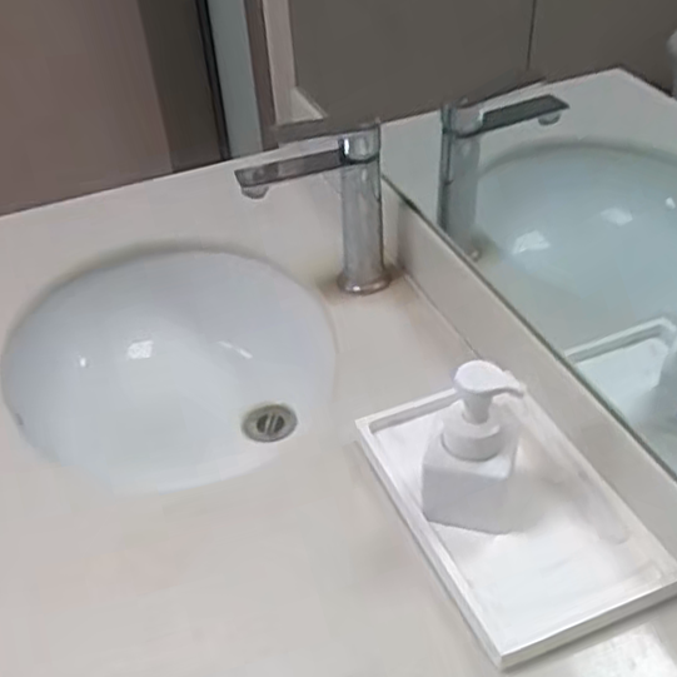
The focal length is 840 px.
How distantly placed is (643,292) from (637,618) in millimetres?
589

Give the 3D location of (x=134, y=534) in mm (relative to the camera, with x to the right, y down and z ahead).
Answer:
(-175, 170, 708)

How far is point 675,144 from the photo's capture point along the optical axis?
1126mm

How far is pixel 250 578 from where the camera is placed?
2.168 ft

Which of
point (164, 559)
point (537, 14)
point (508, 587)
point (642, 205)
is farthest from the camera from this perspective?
point (537, 14)

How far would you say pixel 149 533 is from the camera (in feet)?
2.323

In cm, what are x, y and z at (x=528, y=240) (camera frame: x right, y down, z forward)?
(26.2, -13.1, 117.0)

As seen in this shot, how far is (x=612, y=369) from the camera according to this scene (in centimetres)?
83.5

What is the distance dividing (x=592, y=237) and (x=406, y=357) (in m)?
0.424

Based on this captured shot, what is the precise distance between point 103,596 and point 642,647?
415 mm

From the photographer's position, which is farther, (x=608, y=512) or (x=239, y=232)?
(x=239, y=232)

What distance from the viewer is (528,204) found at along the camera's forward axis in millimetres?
1173

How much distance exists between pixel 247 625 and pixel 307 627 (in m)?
0.047

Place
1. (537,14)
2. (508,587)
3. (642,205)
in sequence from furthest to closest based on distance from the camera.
(537,14)
(642,205)
(508,587)

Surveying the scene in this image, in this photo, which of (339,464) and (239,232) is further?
(239,232)

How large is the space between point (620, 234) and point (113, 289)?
26.17 inches

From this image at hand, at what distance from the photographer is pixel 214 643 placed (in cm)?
61.8

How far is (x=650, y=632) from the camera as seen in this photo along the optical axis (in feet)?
1.903

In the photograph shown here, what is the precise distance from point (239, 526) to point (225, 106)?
1176 mm

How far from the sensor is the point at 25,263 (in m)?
1.096

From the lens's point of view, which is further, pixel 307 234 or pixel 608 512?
pixel 307 234

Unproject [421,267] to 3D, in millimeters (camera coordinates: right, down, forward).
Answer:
(92, -77, 948)

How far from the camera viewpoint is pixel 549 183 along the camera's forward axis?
1172mm
